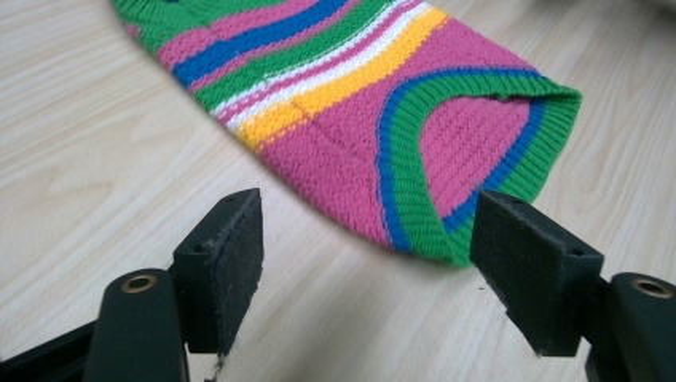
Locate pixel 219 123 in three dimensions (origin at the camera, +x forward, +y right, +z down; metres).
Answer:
(0.164, -0.056, -0.032)

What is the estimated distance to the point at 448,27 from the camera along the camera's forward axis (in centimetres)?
21.9

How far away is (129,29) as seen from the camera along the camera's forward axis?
0.580 ft

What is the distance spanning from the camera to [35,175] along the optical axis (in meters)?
0.137

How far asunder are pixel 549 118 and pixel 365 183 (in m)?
0.117

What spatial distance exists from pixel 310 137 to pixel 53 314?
114 mm

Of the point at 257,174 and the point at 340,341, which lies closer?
the point at 340,341

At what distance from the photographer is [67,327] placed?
0.114 m

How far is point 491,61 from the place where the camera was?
20.3cm

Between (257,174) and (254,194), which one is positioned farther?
(257,174)

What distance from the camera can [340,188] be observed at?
0.147m

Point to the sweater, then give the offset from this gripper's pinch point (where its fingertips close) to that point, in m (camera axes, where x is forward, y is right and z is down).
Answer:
[359, 102], offset (0.060, 0.001, -0.051)

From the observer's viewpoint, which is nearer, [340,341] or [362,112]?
[340,341]

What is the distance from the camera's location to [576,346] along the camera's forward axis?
0.071 m

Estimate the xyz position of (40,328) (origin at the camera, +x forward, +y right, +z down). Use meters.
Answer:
(0.112, -0.097, 0.045)

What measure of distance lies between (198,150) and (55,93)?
0.241 ft

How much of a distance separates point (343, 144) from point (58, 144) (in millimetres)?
123

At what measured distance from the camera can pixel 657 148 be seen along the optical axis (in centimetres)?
20.1
